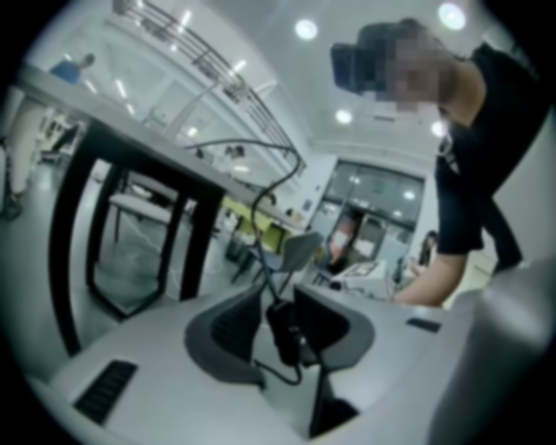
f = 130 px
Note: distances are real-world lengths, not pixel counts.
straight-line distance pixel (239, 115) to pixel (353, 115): 3.80 meters
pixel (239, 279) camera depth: 1.31 meters
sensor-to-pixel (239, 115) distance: 2.52 meters
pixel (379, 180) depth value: 4.06 meters
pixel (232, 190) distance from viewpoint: 0.16 meters
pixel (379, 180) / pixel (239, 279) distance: 5.44 meters
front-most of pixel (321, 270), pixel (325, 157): pixel (321, 270)
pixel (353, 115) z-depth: 3.42 meters
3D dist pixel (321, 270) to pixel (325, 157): 5.13 meters
